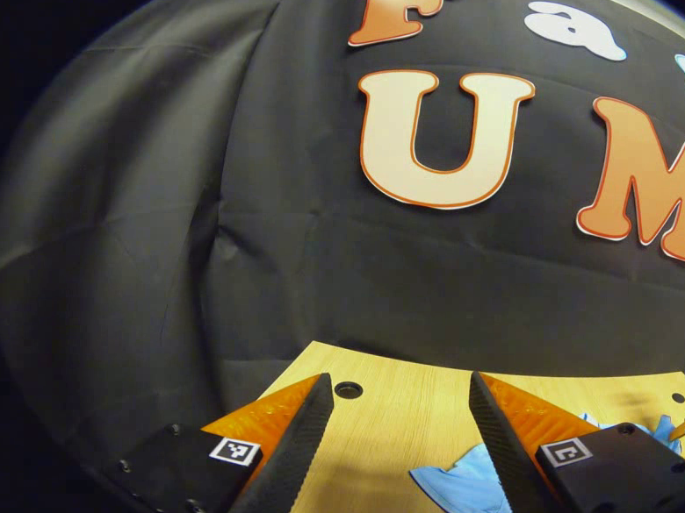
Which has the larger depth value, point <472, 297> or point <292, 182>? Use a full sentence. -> When point <472, 297> and point <292, 182> are compared by camera distance, the farther is point <292, 182>.
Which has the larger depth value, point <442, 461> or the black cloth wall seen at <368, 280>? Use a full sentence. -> When point <442, 461> and the black cloth wall seen at <368, 280> are compared by camera distance, the farther is the black cloth wall seen at <368, 280>.
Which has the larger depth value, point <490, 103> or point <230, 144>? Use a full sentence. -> When point <490, 103> and point <230, 144> are compared by camera distance, the farther is point <230, 144>.
